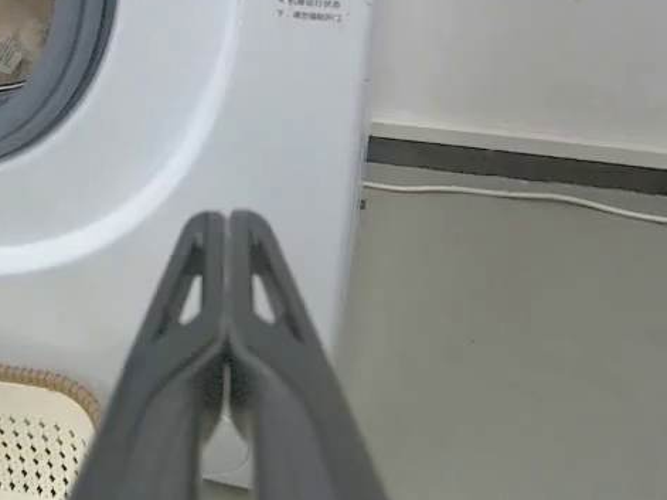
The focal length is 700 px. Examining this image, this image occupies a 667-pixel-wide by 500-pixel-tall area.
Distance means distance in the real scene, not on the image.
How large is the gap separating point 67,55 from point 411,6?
22.53 inches

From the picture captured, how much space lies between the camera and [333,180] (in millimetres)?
368

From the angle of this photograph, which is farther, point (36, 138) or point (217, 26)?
point (36, 138)

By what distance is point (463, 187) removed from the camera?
0.95m

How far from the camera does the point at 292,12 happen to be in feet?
1.01

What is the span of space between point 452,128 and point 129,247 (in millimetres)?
616

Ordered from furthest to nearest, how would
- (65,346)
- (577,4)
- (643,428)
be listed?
1. (577,4)
2. (643,428)
3. (65,346)

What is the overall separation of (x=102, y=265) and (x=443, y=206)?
0.58 meters

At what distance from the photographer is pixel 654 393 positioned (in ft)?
2.45

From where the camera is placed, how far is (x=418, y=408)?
27.84 inches

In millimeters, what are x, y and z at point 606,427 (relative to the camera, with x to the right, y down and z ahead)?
(249, 163, 712)

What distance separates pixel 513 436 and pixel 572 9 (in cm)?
47.7

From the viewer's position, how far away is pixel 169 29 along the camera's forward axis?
0.34 metres

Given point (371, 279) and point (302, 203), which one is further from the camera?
point (371, 279)

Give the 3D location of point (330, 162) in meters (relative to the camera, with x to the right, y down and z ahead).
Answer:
(-0.003, -0.046, 0.361)

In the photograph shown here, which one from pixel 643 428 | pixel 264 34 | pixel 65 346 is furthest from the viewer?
pixel 643 428

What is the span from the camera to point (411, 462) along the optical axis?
665 mm

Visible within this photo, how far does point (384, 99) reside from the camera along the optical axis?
3.041 ft

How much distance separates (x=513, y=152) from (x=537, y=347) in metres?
0.29

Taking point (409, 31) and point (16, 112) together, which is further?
point (409, 31)

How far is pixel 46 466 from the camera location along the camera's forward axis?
0.56 metres

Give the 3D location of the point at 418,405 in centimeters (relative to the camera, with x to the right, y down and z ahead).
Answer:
(7.7, 14.9, 71.0)

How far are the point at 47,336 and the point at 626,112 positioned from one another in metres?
0.73
